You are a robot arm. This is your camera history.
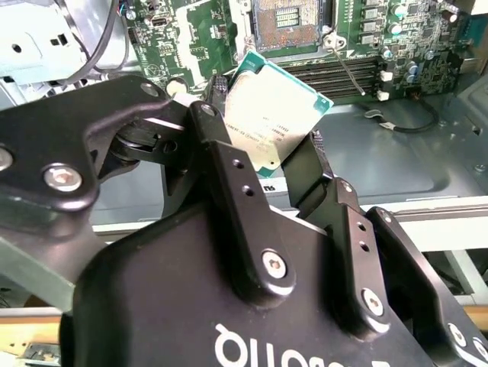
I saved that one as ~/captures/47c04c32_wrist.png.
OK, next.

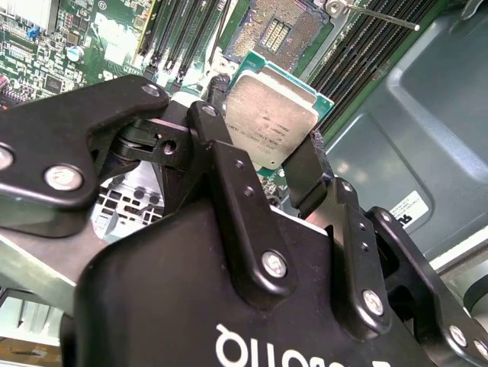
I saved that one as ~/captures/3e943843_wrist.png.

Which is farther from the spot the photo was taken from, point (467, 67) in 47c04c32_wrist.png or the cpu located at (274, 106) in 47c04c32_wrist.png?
point (467, 67) in 47c04c32_wrist.png
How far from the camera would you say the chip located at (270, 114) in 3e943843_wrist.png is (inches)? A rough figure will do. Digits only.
6
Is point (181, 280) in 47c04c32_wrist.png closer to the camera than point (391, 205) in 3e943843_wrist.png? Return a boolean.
True
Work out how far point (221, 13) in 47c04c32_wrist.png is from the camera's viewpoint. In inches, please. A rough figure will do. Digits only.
10
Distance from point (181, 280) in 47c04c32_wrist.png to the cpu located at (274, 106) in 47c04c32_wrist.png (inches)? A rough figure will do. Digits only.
4
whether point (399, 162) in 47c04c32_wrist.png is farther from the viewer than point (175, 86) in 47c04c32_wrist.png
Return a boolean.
False
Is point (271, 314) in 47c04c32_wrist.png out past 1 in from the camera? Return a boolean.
True
